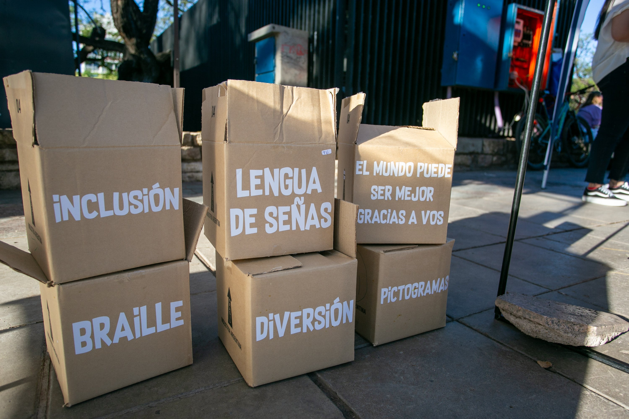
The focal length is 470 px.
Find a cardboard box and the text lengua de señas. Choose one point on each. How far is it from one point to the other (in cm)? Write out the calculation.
Cardboard box: pixel (98, 173), depth ≈ 131.0 cm
Text lengua de señas: pixel (287, 195), depth ≈ 151.6 cm
Offset across the image ≈ 51.9 cm
Depth offset = 151.6 - 131.0 = 20.6 cm
Distance = sqrt(offset across the image^2 + depth offset^2) = sqrt(51.9^2 + 20.6^2) = 55.8 cm
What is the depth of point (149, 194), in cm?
140.2
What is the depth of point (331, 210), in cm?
160.2
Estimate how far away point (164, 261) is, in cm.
147.6
